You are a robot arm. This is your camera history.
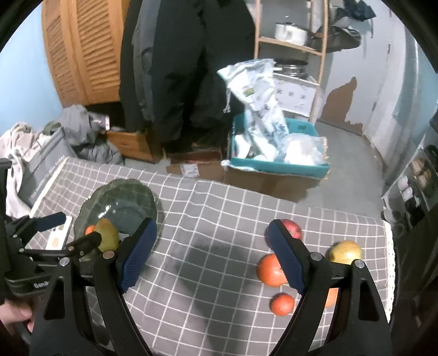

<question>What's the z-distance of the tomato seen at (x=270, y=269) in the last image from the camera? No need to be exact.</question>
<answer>251 mm</answer>
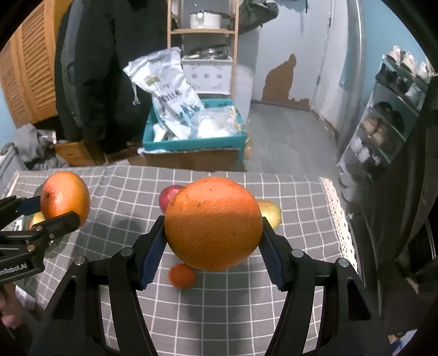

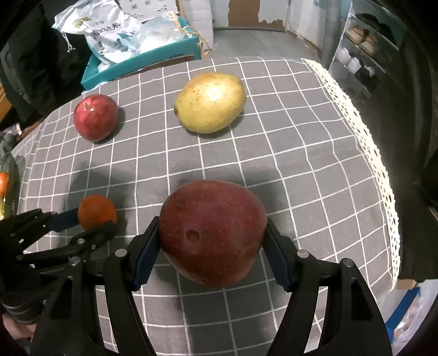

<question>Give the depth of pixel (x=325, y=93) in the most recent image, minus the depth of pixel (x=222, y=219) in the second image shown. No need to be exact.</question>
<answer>108 mm</answer>
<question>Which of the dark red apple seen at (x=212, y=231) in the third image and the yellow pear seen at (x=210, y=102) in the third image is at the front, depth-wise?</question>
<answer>the dark red apple</answer>
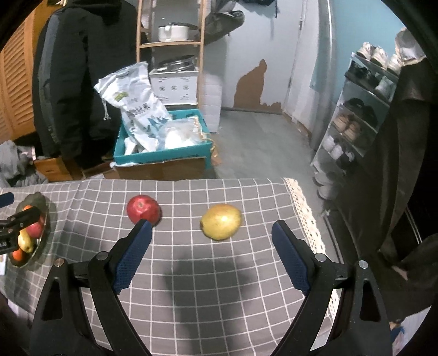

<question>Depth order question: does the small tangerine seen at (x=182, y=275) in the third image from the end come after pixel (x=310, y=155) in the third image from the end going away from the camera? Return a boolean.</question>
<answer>false</answer>
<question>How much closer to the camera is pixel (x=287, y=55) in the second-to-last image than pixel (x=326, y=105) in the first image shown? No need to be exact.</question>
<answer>347 mm</answer>
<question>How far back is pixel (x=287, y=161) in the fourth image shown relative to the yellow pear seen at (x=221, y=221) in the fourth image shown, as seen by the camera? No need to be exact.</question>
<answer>829 mm</answer>
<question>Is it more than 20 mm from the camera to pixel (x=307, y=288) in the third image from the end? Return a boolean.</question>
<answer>true</answer>
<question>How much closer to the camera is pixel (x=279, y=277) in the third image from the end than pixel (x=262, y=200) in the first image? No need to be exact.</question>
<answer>312 mm</answer>
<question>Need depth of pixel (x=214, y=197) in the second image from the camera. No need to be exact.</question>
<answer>90 mm</answer>
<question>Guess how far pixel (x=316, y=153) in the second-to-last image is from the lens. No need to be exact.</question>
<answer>171 mm</answer>
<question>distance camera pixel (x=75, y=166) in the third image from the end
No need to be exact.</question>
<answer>851 mm</answer>
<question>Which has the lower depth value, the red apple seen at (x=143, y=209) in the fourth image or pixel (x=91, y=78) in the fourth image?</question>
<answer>the red apple seen at (x=143, y=209) in the fourth image</answer>
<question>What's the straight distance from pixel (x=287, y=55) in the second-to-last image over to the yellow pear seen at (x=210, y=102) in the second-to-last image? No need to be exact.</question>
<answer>1205 mm</answer>
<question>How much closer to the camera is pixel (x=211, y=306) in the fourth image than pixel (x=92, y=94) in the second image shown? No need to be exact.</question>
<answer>210 mm</answer>
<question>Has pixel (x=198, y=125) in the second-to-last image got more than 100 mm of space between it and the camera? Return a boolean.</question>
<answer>true</answer>
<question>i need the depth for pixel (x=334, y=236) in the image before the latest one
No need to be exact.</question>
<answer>138 mm</answer>
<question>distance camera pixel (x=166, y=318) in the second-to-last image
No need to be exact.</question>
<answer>116 mm</answer>
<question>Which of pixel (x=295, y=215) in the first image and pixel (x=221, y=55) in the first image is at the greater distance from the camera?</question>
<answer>pixel (x=221, y=55) in the first image</answer>
